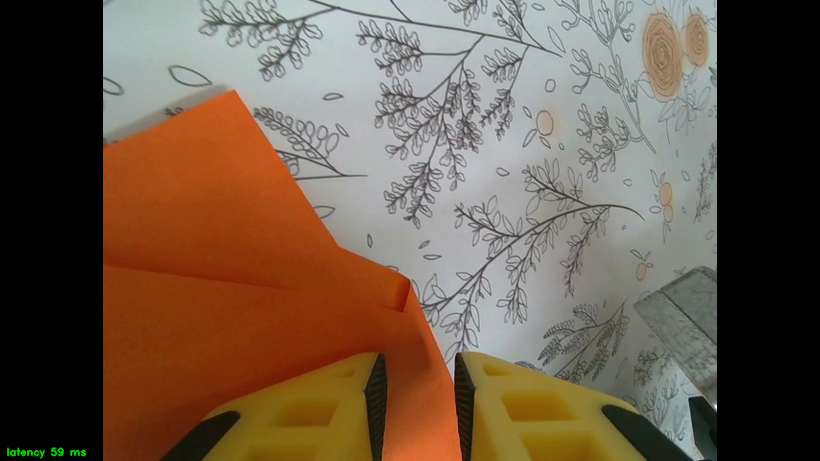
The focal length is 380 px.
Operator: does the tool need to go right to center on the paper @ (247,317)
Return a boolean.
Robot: false
